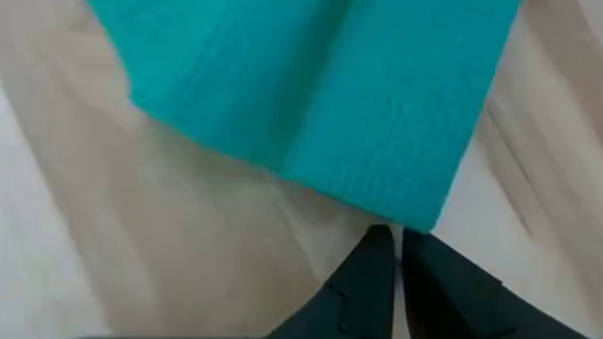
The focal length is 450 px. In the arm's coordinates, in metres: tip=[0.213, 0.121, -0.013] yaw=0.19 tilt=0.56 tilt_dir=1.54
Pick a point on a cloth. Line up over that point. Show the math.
Cloth: pixel (306, 31)
Spot straight below the gripper: (397, 246)
Offset right in the picture ≈ -0.024 m
Offset up in the picture ≈ 0.050 m
Picture right, in the arm's axes = (cos(yaw), sin(yaw)) = (cos(0.19), sin(0.19)) = (0.982, 0.189)
Picture up, in the arm's axes = (-sin(yaw), cos(yaw)) = (-0.189, 0.982)
Move = offset right × picture right + offset up × picture up = -0.024 × (0.982, 0.189) + 0.050 × (-0.189, 0.982) = (-0.033, 0.045) m
New position = tip + move = (0.213, 0.121) + (-0.033, 0.045) = (0.180, 0.166) m
Distance to move = √((-0.033)² + 0.045²) = 0.056 m
Lined up before the move (within 0.02 m)? 0.056 ≥ 0.02, so no
